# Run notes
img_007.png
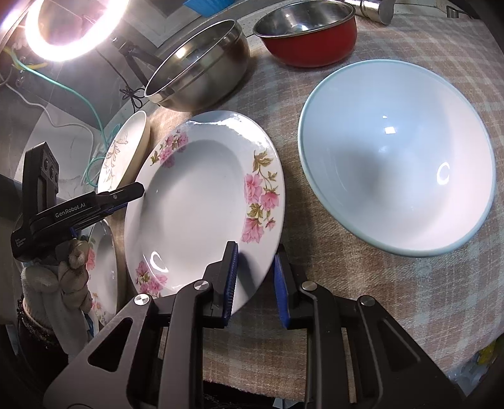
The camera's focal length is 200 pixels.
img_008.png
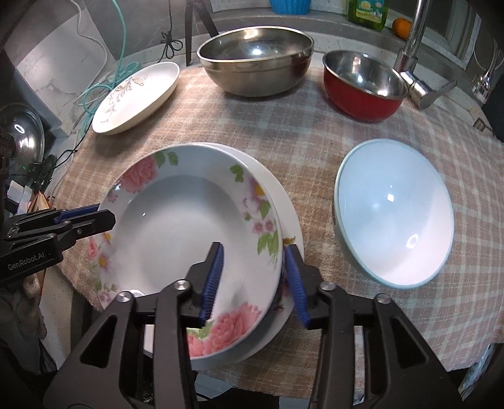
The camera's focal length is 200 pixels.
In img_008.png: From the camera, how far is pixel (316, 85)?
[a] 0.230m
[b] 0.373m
a
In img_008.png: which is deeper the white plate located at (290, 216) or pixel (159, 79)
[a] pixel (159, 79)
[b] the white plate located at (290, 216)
a
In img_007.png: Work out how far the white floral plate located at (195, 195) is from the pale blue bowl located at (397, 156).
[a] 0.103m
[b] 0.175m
b
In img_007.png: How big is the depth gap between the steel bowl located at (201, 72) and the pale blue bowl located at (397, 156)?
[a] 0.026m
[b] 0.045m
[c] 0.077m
b
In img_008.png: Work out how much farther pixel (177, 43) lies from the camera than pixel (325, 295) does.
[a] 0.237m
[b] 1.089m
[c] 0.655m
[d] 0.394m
a
